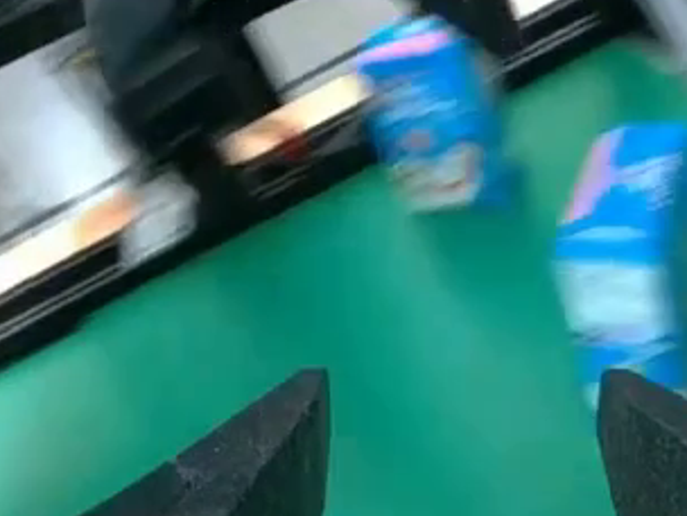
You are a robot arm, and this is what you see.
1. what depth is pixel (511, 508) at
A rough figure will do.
33 centimetres
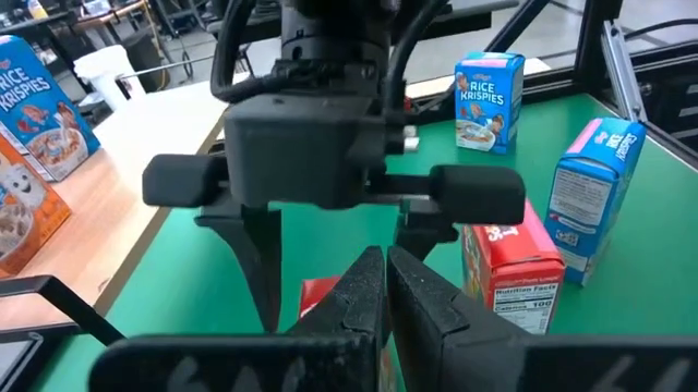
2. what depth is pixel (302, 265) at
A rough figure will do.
40 centimetres
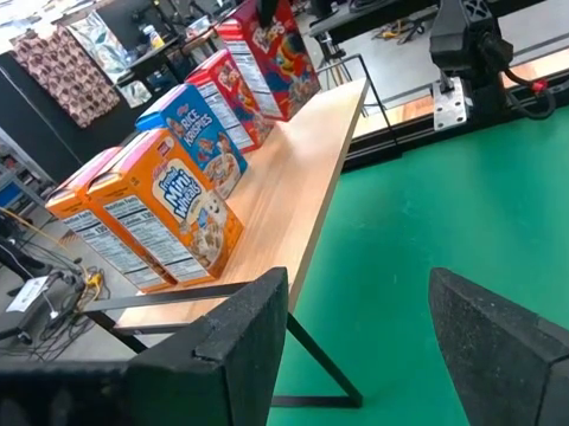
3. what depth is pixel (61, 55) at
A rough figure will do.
487 centimetres
